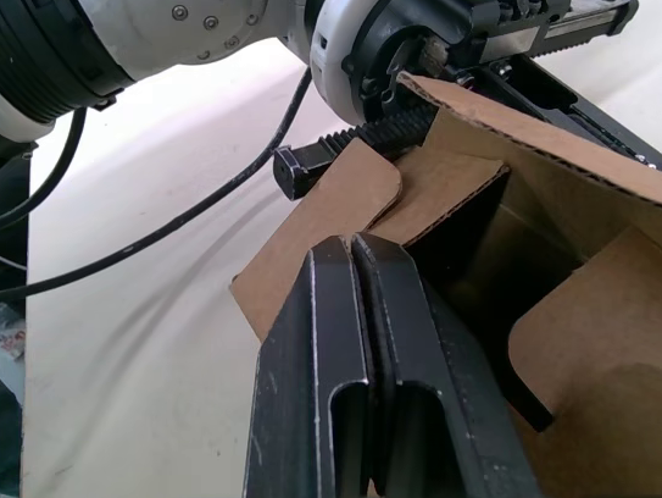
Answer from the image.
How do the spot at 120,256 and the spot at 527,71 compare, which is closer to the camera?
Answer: The spot at 527,71
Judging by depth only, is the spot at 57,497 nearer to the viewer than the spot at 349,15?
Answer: No
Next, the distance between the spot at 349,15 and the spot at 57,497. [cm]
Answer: ~20.8 cm
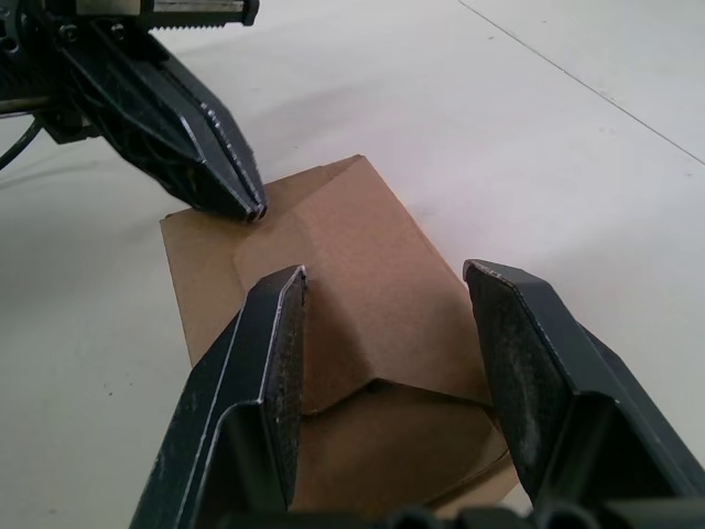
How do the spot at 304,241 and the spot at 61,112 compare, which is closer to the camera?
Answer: The spot at 304,241
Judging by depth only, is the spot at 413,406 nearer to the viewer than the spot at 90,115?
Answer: Yes
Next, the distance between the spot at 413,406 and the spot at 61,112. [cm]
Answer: ~13.6 cm
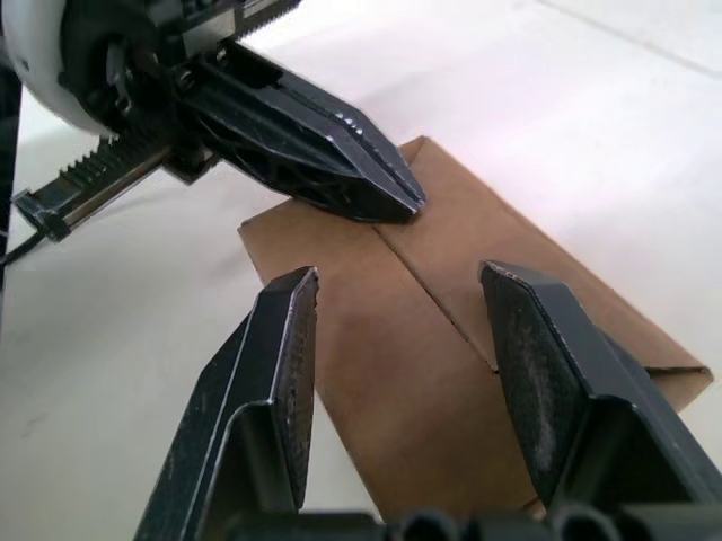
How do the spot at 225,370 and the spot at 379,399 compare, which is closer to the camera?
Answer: The spot at 225,370
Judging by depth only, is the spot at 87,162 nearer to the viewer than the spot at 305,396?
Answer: No
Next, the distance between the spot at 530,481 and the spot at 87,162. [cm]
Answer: ~13.2 cm
